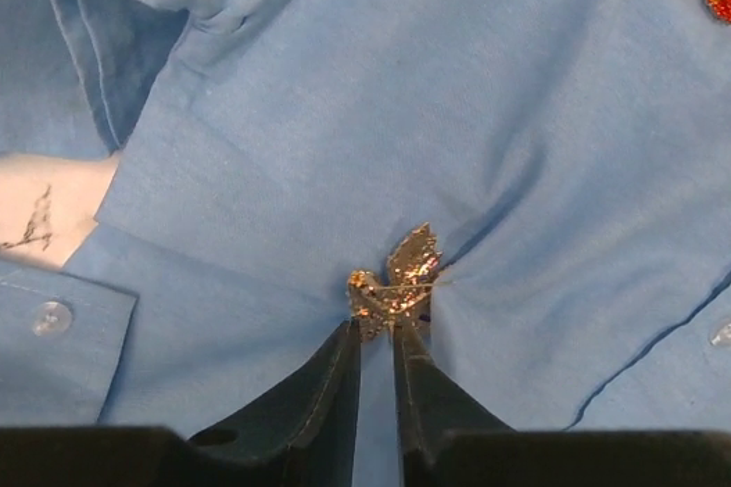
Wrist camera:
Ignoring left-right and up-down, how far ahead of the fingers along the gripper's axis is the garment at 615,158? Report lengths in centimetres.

5 cm

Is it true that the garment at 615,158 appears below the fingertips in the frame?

no

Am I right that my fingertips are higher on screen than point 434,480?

yes

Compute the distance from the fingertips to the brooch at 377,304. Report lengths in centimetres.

2 cm

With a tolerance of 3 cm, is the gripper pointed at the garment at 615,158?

no

